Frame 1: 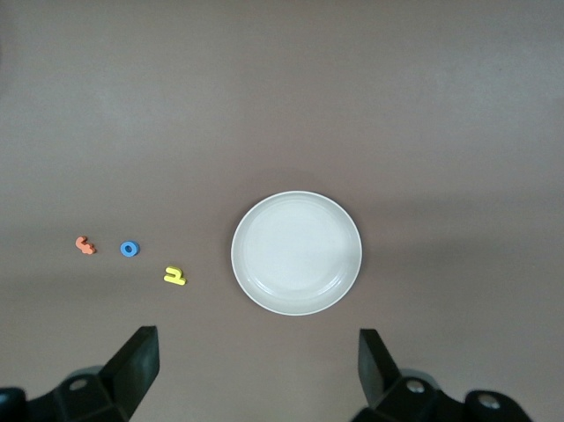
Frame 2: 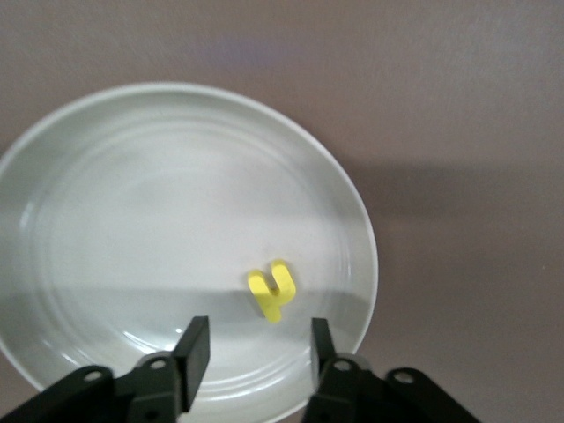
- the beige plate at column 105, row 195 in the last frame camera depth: 7 inches.
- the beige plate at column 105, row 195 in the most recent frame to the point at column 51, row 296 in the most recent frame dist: 3 inches.
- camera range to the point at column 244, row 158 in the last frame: 7 inches.
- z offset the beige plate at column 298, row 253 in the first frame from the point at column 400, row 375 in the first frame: 17 inches.
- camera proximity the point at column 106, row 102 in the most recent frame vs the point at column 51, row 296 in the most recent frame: The point at column 106, row 102 in the most recent frame.
